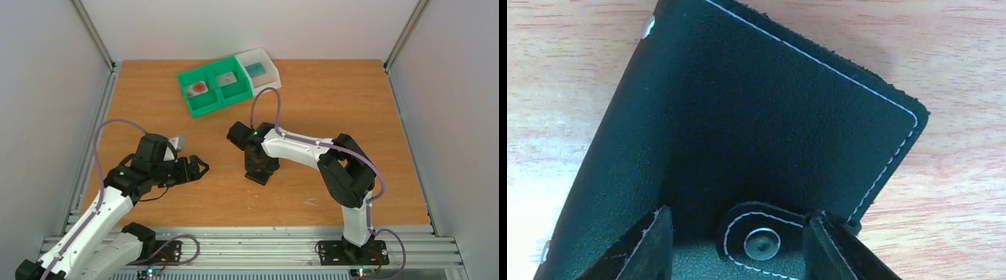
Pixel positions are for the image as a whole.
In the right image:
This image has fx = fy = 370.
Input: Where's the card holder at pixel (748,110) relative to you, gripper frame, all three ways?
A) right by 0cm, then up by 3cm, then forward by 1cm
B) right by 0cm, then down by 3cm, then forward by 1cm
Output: A
